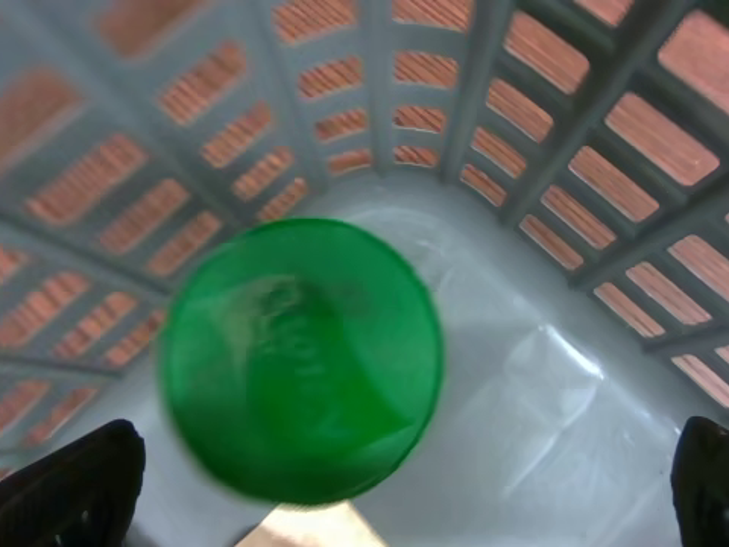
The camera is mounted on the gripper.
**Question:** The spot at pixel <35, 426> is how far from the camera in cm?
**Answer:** 16.9

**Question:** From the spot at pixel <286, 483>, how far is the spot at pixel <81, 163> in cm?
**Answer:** 8.4

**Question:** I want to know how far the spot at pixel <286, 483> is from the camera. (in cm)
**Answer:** 10.8

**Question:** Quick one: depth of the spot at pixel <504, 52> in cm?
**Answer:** 11.7

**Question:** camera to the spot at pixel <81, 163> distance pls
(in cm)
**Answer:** 11.3

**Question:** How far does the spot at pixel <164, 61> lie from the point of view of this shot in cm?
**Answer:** 10.8

